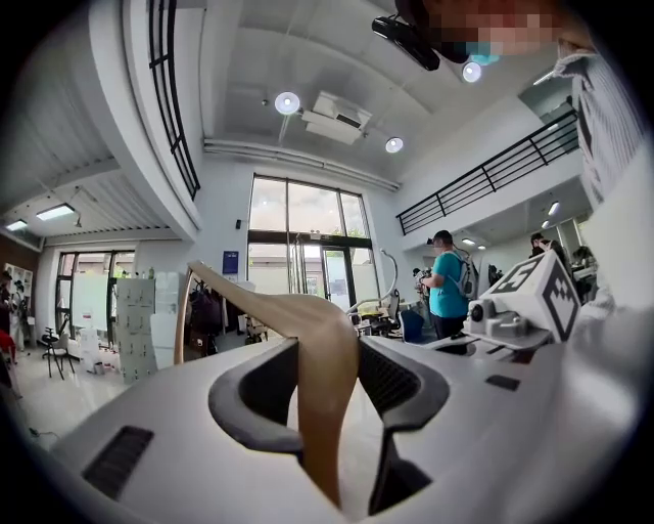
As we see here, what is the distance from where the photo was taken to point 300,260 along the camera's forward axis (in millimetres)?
3098

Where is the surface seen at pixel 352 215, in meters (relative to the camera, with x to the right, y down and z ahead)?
(0.862, -1.461, 4.753)

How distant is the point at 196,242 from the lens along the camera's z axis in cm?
248.2

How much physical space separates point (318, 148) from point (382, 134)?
2.134 metres

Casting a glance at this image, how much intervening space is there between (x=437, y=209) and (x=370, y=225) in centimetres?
211.9

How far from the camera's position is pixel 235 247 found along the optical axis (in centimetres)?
281.6

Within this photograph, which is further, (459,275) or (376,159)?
(376,159)

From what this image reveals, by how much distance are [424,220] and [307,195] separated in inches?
144.86

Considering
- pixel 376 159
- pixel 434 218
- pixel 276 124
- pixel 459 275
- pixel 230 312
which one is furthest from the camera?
pixel 376 159

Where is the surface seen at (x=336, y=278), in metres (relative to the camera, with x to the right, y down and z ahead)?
(0.304, 0.452, 3.947)

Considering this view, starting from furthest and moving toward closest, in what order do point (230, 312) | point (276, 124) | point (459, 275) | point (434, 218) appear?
point (434, 218) > point (276, 124) > point (230, 312) > point (459, 275)

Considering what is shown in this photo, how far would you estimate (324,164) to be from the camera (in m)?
3.949

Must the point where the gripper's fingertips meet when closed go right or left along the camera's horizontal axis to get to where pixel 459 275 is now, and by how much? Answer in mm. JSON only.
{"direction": "right", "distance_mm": 1373}

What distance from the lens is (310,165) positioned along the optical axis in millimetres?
3877

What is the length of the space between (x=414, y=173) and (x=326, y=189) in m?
3.089

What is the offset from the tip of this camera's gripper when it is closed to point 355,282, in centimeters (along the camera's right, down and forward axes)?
(81.5, 53.7, 402.6)

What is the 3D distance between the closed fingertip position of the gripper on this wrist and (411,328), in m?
2.176

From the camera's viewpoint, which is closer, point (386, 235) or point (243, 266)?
point (243, 266)

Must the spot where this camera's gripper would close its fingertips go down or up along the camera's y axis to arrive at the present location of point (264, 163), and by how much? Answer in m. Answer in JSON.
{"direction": "up", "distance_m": 2.670}

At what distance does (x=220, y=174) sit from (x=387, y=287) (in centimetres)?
526.1

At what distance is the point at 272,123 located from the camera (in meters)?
3.299

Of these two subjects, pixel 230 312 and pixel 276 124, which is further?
pixel 276 124

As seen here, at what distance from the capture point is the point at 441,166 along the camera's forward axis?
3.521m

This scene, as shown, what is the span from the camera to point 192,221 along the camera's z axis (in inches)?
90.12

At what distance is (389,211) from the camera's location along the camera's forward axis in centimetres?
510.7

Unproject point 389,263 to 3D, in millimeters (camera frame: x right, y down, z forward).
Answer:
(1958, 66, 4450)

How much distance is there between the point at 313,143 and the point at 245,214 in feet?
10.389
